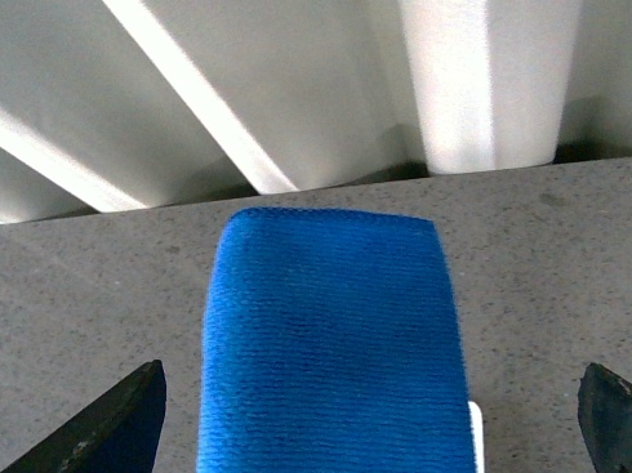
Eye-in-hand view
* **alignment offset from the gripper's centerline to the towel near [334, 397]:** left by 4 millimetres and down by 49 millimetres
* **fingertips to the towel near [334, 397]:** 69 millimetres
